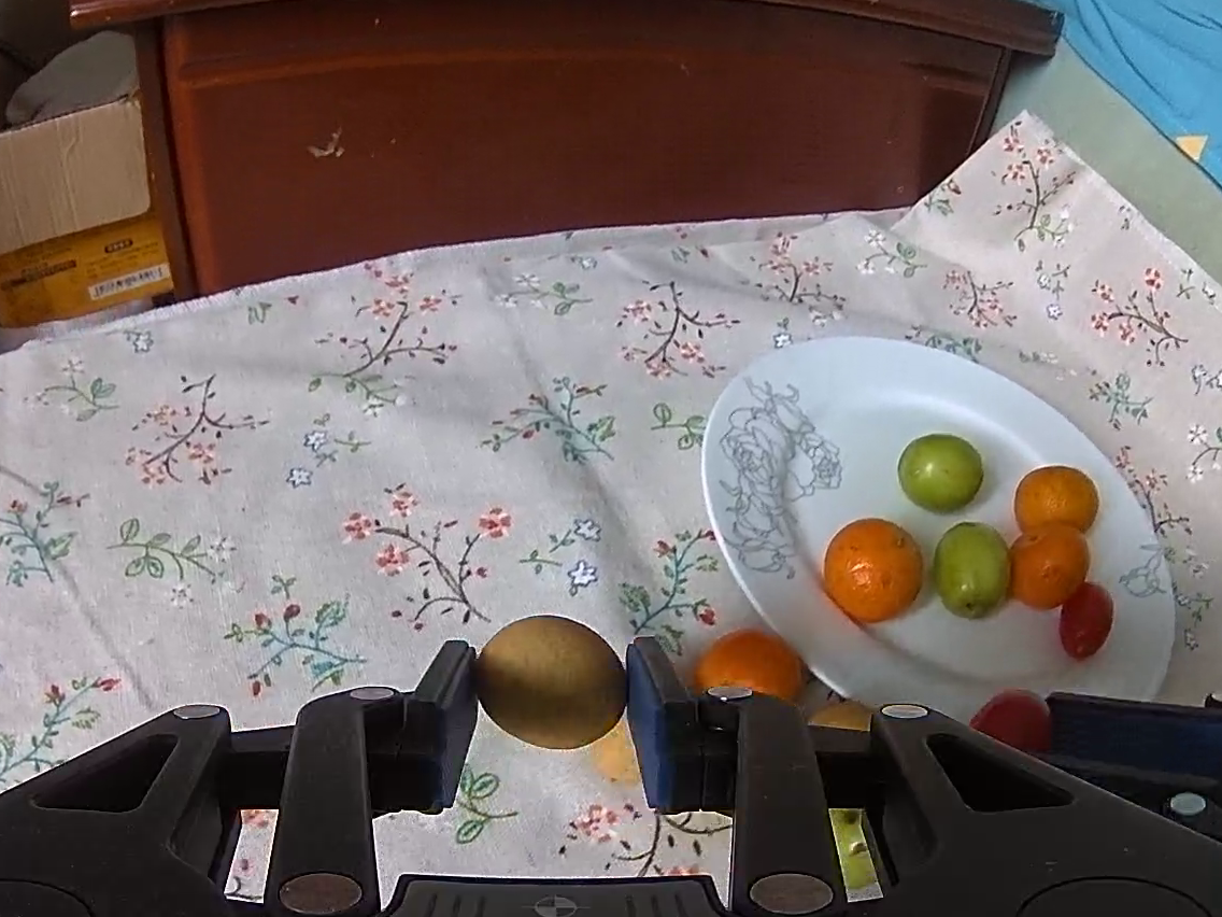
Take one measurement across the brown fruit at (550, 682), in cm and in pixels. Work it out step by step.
True size ≈ 2.6 cm
Opposite edges: (544, 614), (557, 750)
Size in the image = √((557 - 544)² + (750 - 614)²) = 137 px
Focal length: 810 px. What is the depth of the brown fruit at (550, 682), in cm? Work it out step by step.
Depth = focal length × true size / size in the image = 810 × 2.6 / 137 = 15.4 cm
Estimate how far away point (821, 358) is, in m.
0.333
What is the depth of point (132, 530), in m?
0.249
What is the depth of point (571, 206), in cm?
36.9
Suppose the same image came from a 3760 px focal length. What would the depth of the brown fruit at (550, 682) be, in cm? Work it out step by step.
Depth = focal length × true size / size in the image = 3760 × 2.6 / 137 = 71.4 cm
